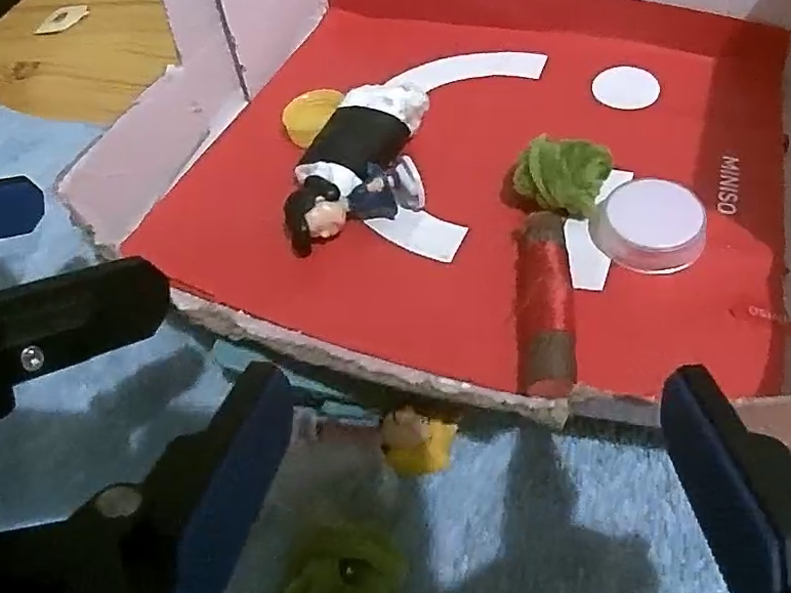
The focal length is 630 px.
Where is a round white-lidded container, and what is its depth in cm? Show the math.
Position in the image: (651, 224)
Opposite edges: (589, 226), (706, 226)
Span in pixels = 706 - 589 = 117 px
Real span ~ 4.2 cm
Distance = focal length * real span / span in pixels = 630 * 4.2 / 117 = 22.6 cm
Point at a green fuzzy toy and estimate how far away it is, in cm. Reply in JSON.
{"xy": [343, 580], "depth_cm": 13.8}
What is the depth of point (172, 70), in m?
0.26
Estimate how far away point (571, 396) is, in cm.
13.7
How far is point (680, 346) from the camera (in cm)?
19.0
